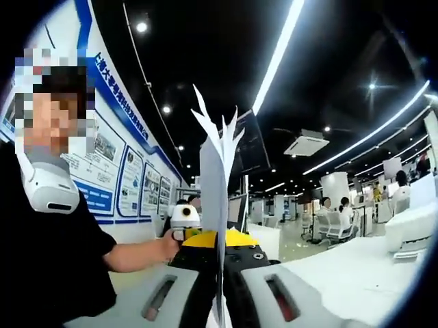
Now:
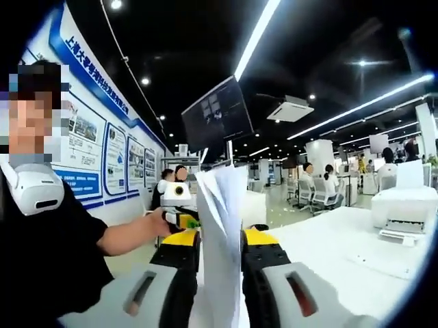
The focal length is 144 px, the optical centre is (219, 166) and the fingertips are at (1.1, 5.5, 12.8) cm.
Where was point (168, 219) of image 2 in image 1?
[176, 236]
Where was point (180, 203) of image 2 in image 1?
[188, 224]
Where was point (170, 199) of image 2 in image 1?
[180, 220]
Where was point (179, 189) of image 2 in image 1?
[188, 211]
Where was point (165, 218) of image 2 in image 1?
[173, 237]
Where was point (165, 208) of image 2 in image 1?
[175, 229]
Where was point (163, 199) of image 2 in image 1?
[173, 221]
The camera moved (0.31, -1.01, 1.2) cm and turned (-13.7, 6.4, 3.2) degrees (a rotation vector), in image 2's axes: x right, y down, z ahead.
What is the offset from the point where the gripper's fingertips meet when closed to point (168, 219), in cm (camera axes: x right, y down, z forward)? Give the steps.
Match in image 1: (176, 236)
Lens distortion: too large to triangulate
Depth ≈ 29.0 cm
Right of the camera ≈ -11.3 cm
Down from the camera ≈ 11.7 cm
Offset = (right, down, depth) - fingertips = (-11.3, 11.7, 29.0) - (1.1, 5.5, 12.8) = (-12.4, 6.2, 16.2) cm
Is that point where the fingertips would close? no
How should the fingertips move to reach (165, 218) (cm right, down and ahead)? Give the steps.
Match in image 1: (173, 237)
Lens distortion: too large to triangulate
Depth ≈ 31.4 cm
Right of the camera ≈ -13.1 cm
Down from the camera ≈ 12.6 cm
Offset = (right, down, depth) - fingertips = (-13.1, 12.6, 31.4) - (1.1, 5.5, 12.8) = (-14.2, 7.1, 18.6) cm
Is that point where the fingertips would close? no
